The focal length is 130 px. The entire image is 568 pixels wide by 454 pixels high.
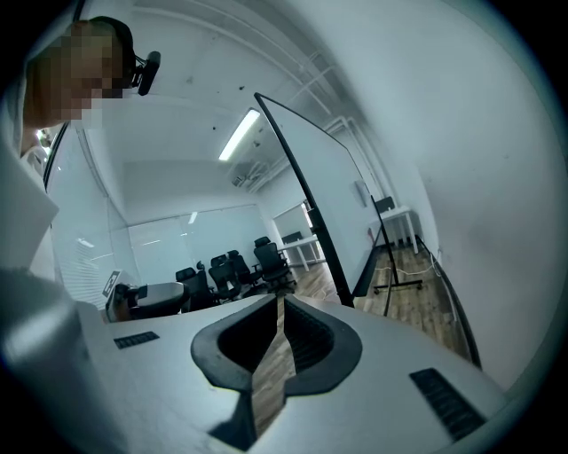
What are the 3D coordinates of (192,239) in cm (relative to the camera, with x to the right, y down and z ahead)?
(-221.4, 34.5, 288.6)

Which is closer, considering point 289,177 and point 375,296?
point 375,296

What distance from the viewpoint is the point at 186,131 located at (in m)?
2.214

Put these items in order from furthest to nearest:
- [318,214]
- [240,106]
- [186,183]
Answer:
1. [186,183]
2. [240,106]
3. [318,214]

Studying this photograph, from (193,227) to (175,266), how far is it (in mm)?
1034

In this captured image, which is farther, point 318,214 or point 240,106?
point 240,106

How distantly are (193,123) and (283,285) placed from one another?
3.977 metres

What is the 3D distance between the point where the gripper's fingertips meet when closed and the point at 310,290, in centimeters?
253.5

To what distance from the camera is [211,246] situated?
3182 millimetres

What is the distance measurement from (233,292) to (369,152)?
399.0cm

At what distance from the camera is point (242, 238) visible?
387.1cm

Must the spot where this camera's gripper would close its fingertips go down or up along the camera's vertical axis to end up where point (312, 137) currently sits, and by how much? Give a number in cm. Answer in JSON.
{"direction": "up", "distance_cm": 52.9}

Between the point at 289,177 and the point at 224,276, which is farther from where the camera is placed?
the point at 289,177

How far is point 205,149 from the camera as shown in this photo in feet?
9.676

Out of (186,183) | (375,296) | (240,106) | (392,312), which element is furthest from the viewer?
(186,183)

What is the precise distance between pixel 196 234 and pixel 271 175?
2.635 meters

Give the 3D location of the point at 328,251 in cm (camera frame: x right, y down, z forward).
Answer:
(13.5, 7.6, 37.9)

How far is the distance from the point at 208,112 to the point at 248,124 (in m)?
1.184

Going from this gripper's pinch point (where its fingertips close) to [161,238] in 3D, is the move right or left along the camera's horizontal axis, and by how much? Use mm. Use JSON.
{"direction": "left", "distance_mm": 2741}

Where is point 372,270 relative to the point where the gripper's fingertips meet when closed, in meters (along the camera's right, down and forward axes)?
(0.390, 0.141, 0.389)

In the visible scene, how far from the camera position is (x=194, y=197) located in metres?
3.207

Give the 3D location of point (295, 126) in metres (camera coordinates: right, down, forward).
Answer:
(0.056, -0.460, 0.533)

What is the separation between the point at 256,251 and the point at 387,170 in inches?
130.50

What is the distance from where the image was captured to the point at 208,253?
306.1cm

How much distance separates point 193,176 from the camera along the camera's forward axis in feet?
10.733

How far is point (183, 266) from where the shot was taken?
2563 mm

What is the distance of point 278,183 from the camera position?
13.867ft
